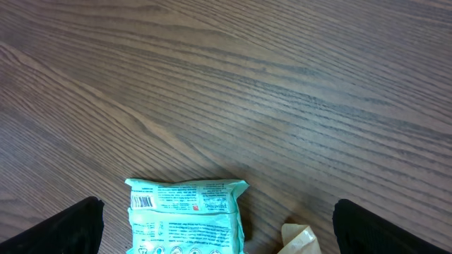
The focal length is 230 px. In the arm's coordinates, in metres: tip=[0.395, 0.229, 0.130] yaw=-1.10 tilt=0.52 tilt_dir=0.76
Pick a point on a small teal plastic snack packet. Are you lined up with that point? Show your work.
Small teal plastic snack packet: pixel (185, 216)
Where the gripper would land: (246, 169)
Gap right in the picture ≈ -0.055 m
Gap up in the picture ≈ -0.042 m
Picture right, in the arm's axes = (cos(yaw), sin(yaw)) = (cos(-1.10), sin(-1.10)) = (0.454, -0.891)
Picture up, in the arm's axes = (-sin(yaw), cos(yaw)) = (0.891, 0.454)
Move = gap right * picture right + gap up * picture up = -0.055 * (0.454, -0.891) + (-0.042) * (0.891, 0.454) = (-0.062, 0.030) m
New position = tip + move = (0.395, 0.229) + (-0.062, 0.030) = (0.333, 0.259) m
Distance to move = sqrt((-0.062)^2 + 0.030^2) = 0.069 m
Lined up (within 0.02 m)? 0.069 >= 0.02, so no
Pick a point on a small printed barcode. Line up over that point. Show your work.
Small printed barcode: pixel (141, 202)
Where the gripper would land: (246, 169)
Gap right in the picture ≈ -0.103 m
Gap up in the picture ≈ -0.033 m
Picture right, in the arm's axes = (cos(yaw), sin(yaw)) = (cos(-1.10), sin(-1.10)) = (0.454, -0.891)
Picture up, in the arm's axes = (-sin(yaw), cos(yaw)) = (0.891, 0.454)
Move = gap right * picture right + gap up * picture up = -0.103 * (0.454, -0.891) + (-0.033) * (0.891, 0.454) = (-0.076, 0.077) m
New position = tip + move = (0.395, 0.229) + (-0.076, 0.077) = (0.319, 0.306) m
Distance to move = sqrt((-0.076)^2 + 0.077^2) = 0.108 m
Lined up before the move (within 0.02 m)? 0.108 >= 0.02, so no
